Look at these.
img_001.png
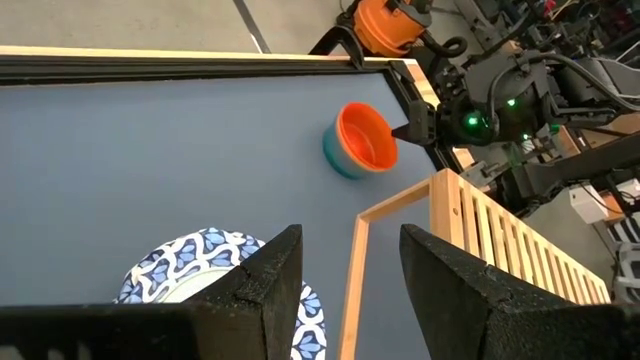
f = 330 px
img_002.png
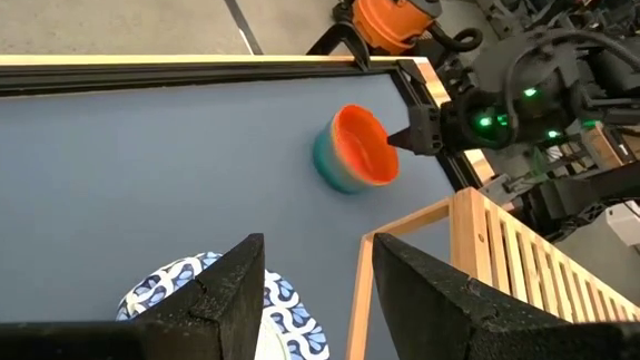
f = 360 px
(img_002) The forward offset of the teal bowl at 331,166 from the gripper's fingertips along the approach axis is 37.5 cm.
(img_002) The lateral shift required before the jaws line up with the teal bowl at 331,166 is 4.8 cm to the right.
